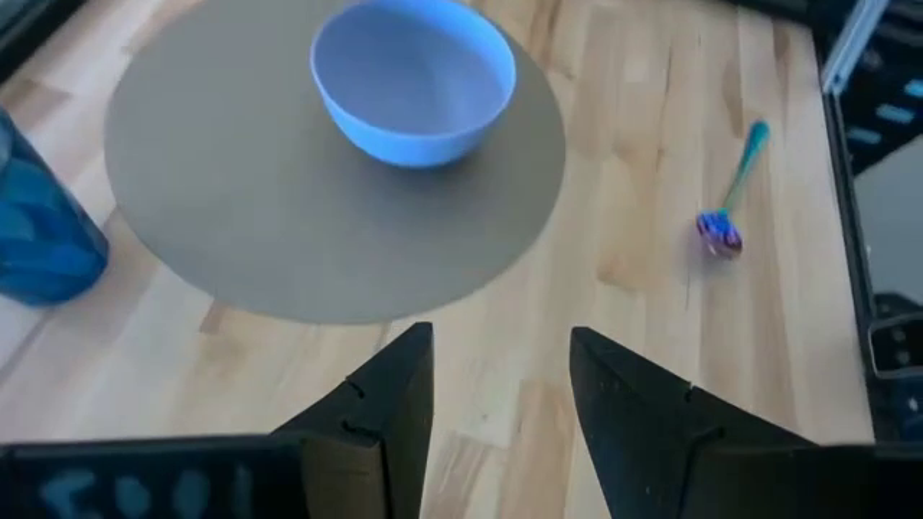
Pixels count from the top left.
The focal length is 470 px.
> Estimate the vertical offset, in the end effector's frame, from the end-effector axis to the bowl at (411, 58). Measure in centimetres.
8.5 cm up.
> Along the approach vector, what's the offset from the TCP to the bowl (centimetres)?
~34.8 cm.
> By how much, and which way, is the bowl off to the side of the gripper (centimetres)?
5.9 cm to the left.
